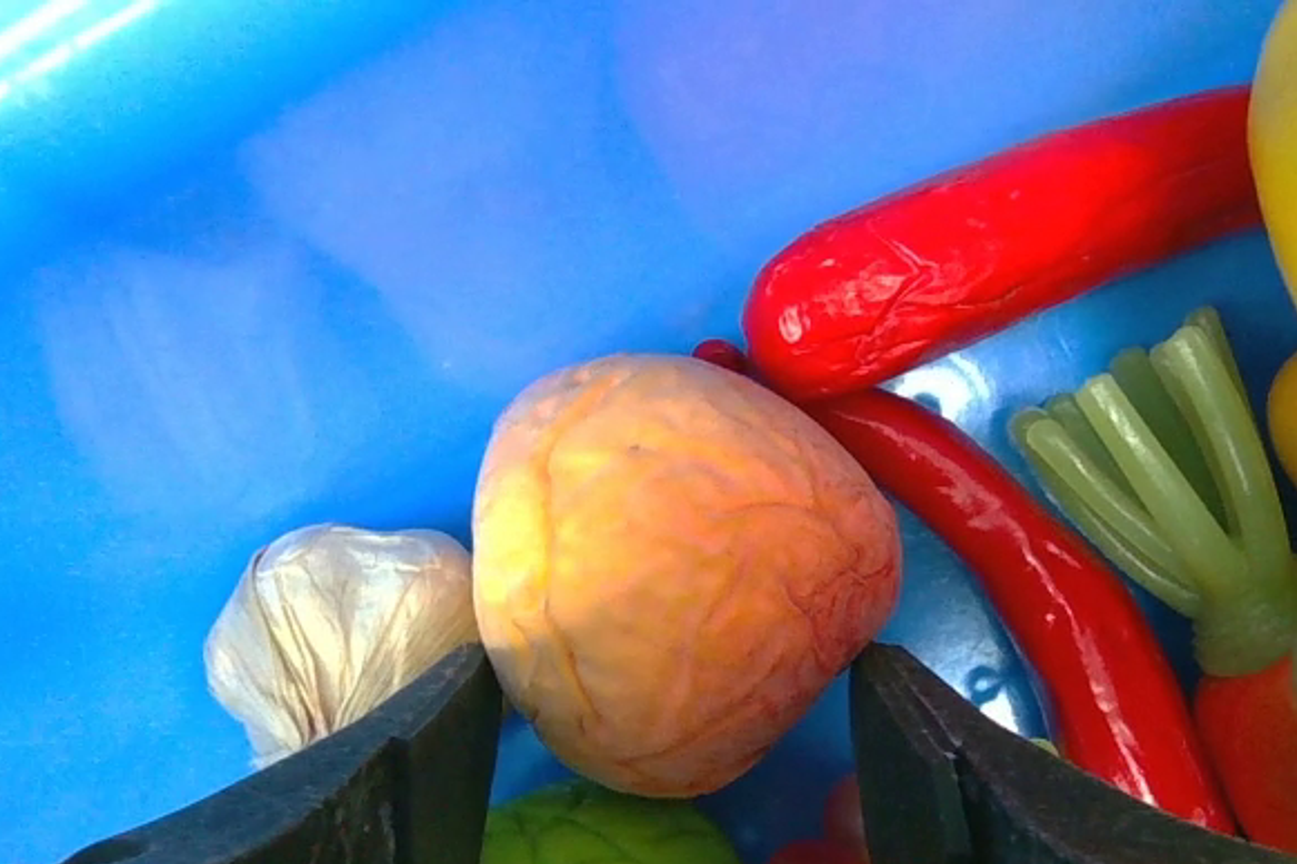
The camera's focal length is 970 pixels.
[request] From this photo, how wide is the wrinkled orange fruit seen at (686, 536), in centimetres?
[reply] Approximately 5.7 cm
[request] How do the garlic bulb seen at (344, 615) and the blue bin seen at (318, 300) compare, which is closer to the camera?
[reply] The garlic bulb
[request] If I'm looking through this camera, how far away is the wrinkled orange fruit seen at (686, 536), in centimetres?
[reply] Approximately 11.9 cm
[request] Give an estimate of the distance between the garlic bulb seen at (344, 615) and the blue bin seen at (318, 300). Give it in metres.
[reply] Approximately 0.062 m
